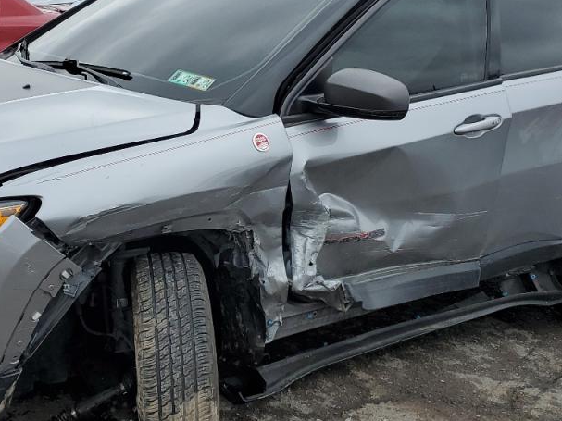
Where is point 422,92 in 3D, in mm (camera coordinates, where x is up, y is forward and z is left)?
(465, 3587, -552)

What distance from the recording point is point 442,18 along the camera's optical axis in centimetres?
373

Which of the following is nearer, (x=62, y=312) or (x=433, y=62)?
(x=62, y=312)

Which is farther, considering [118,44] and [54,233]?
[118,44]

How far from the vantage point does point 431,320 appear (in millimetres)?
3999

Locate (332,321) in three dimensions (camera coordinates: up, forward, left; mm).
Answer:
(-423, 3437, -194)

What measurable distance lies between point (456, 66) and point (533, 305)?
1479mm

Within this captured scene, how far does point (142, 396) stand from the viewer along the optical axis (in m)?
2.69

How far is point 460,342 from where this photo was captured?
450cm

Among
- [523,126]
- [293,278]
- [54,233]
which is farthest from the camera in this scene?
[523,126]

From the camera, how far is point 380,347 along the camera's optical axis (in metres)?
3.73

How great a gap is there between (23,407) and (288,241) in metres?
1.20

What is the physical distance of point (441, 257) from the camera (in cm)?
377

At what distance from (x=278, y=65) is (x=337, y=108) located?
0.28 meters

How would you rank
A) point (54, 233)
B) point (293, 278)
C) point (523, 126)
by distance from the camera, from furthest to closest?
point (523, 126) → point (293, 278) → point (54, 233)

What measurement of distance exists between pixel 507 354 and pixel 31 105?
2680 millimetres

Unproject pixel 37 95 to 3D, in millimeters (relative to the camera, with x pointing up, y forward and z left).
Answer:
(383, 2928, 811)

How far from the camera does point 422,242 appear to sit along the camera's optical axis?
364 centimetres

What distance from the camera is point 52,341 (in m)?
2.88

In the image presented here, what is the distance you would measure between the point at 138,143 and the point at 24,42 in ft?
5.23

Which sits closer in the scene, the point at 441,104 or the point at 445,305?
the point at 441,104

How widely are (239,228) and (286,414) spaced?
989mm

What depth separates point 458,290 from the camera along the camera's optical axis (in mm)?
3885
